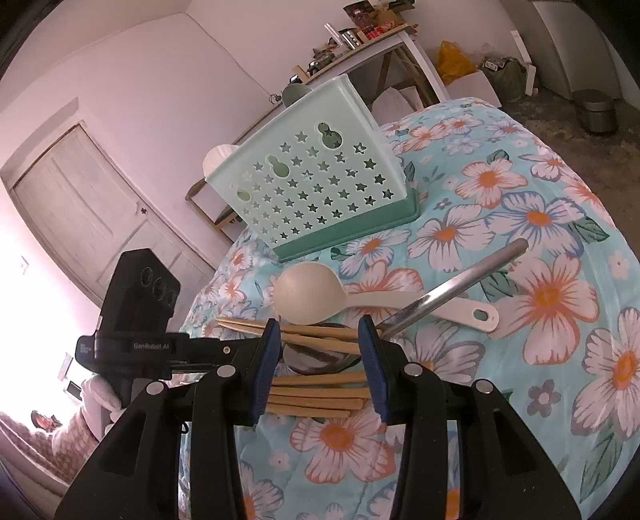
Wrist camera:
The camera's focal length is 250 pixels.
Pixel (453, 449) is at a depth of 7.6 centimeters.
Relative to the camera, pixel (332, 423) sits at a depth of 12.6 centimeters.
From the lens, pixel (387, 136) is about 34.7 centimeters away.
